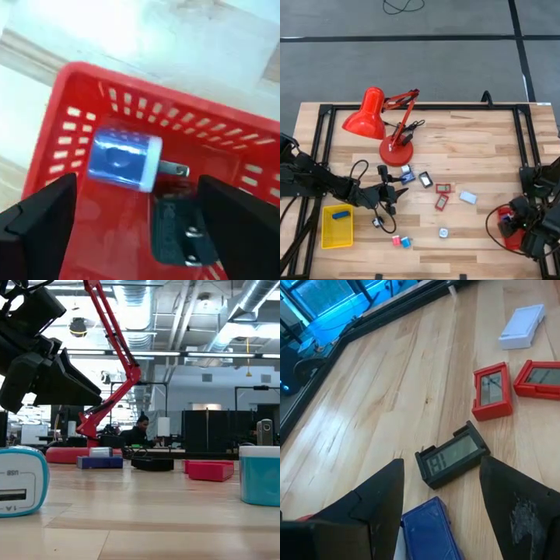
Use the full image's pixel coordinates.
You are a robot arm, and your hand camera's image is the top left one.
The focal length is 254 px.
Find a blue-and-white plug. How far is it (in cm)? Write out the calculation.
Position in the image: (126, 163)
Opposite edges: (134, 189), (145, 135)
Size in pixels = √((145 − 134)² + (189 − 135)²) = 55 px
True size ≈ 2.6 cm
Distance from the camera = focal length × true size / size in pixels = 254 × 2.6 / 55 = 12.0 cm
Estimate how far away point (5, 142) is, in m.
0.163
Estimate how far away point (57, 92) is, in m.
0.089
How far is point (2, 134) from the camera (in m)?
0.163
